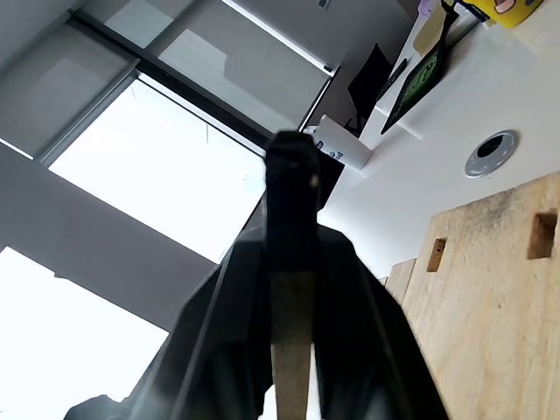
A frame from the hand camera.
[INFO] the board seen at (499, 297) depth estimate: 17.0cm
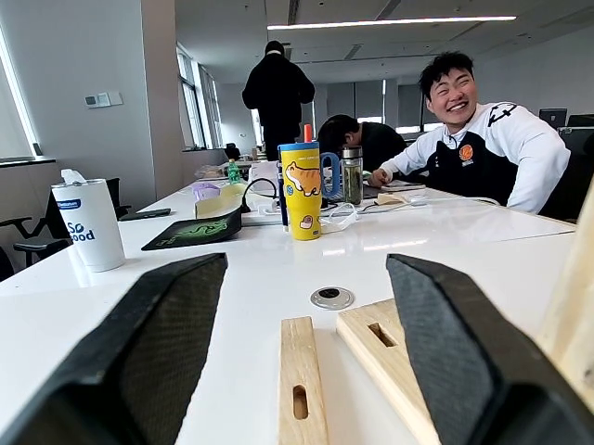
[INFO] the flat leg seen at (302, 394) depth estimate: 21.9cm
